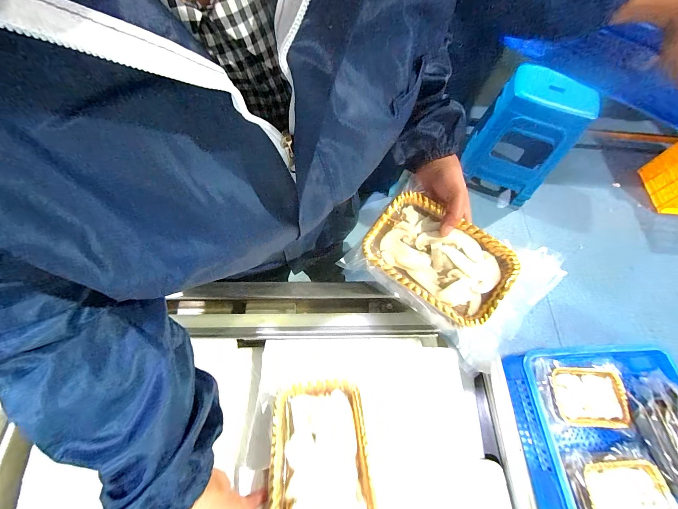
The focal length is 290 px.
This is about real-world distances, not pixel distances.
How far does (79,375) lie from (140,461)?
0.08m

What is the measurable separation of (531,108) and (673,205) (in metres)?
1.43

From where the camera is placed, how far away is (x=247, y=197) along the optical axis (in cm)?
18.1

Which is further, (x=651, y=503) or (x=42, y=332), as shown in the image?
(x=651, y=503)

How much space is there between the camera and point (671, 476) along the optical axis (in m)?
0.60

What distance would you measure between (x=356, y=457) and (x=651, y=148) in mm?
2630

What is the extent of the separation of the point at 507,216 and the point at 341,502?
1675 mm

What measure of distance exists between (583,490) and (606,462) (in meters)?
0.10

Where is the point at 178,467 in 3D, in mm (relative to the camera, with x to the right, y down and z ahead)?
(-134, 179, 244)

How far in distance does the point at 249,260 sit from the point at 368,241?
0.742ft

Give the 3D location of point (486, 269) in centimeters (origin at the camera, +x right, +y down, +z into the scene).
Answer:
(19.6, 2.0, 38.8)

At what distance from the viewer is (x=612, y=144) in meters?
1.88

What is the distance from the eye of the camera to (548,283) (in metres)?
0.36

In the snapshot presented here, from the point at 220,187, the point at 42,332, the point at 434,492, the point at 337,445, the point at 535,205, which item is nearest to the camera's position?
the point at 220,187

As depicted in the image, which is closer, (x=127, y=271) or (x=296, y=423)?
(x=127, y=271)

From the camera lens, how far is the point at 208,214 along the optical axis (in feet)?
0.59

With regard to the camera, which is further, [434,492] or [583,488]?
[583,488]

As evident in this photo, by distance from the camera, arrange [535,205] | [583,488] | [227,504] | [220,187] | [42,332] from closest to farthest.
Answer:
[220,187], [42,332], [227,504], [583,488], [535,205]

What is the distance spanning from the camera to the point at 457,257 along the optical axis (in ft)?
1.29

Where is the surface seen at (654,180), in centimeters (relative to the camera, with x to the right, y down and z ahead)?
(195.8, -46.0, 180.4)

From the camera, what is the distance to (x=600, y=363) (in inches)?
28.81

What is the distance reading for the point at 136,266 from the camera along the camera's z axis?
17.9 cm

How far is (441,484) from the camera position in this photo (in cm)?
44.2
